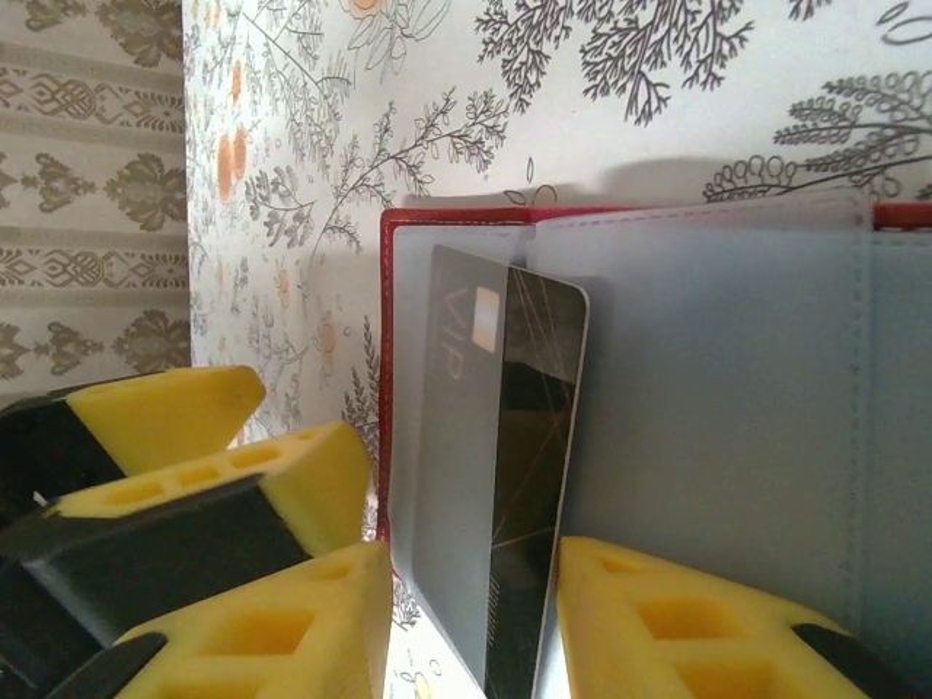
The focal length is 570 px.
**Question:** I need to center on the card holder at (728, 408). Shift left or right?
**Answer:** The answer is right.

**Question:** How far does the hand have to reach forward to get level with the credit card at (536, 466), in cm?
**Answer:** About 1.2 cm, forward only.

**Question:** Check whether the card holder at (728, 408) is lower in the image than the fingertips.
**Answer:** No.

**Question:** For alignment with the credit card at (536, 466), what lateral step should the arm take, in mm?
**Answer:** For the credit card at (536, 466): 10 mm to the right.

